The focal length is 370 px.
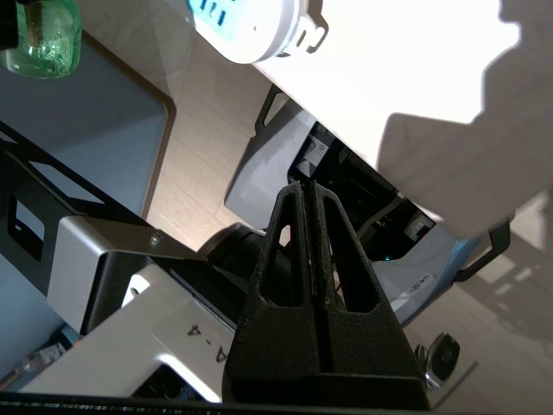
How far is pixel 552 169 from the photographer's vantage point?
0.581ft

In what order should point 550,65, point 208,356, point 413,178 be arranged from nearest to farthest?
point 550,65 < point 413,178 < point 208,356

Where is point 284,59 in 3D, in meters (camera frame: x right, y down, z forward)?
(0.005, -0.089, 0.225)

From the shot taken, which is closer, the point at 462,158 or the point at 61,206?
the point at 462,158

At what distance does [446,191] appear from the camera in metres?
0.205

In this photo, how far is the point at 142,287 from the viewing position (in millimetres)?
307

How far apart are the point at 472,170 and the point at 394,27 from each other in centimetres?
8.3

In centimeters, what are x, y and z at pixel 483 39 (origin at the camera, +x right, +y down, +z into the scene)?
(9.4, -7.6, 16.9)

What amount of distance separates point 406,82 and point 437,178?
0.178 ft

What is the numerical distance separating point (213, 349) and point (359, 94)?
8.31 inches

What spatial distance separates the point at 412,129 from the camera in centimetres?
20.1

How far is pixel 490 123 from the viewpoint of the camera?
0.182 metres

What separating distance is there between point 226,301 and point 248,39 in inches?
8.29

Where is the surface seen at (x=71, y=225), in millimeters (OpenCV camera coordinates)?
(-174, 15, 313)

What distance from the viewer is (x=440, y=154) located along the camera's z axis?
0.653ft

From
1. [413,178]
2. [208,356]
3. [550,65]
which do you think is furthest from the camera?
[208,356]

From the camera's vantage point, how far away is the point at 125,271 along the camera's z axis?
1.031 ft

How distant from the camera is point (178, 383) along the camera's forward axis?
0.275m

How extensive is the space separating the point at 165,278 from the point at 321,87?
0.199 metres

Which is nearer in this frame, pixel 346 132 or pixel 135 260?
pixel 346 132

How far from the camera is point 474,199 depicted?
19.9 centimetres

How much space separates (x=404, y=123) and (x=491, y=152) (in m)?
0.045
